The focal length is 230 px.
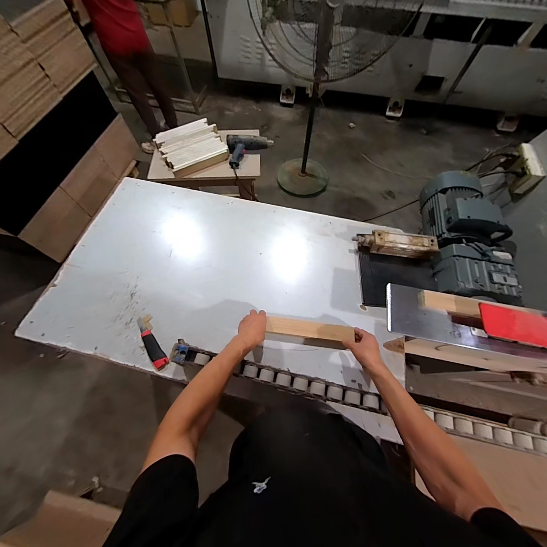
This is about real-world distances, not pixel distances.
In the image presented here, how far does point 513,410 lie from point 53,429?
2.600 meters

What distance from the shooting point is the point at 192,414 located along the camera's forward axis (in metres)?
0.384

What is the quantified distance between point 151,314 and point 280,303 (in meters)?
0.422

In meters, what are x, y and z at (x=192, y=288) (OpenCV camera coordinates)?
(-0.273, 0.051, 0.777)

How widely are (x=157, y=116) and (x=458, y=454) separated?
116.61 inches

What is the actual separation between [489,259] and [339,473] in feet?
2.578

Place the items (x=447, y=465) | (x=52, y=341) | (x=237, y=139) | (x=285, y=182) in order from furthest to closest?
1. (x=285, y=182)
2. (x=237, y=139)
3. (x=52, y=341)
4. (x=447, y=465)

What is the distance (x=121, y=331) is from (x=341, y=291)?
724mm

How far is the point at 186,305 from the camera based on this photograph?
76.1cm

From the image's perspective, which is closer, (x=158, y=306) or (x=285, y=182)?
(x=158, y=306)

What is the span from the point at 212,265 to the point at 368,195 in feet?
6.118

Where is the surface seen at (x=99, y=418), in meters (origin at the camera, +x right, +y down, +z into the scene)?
(-1.059, 0.884, 1.394)

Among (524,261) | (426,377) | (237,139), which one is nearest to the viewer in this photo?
(524,261)

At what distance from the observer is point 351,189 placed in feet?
7.221

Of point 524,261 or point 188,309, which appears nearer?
point 188,309

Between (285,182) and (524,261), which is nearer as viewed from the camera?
(524,261)

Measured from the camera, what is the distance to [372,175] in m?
2.084

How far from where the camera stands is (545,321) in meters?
0.574

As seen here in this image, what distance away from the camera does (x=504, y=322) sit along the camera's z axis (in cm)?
56.2

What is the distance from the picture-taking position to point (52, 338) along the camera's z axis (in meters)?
0.720

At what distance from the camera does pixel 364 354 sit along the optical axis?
56.8 cm

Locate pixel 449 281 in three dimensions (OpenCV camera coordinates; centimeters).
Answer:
(56.3, 2.6, 73.3)

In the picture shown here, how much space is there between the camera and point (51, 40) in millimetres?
1259
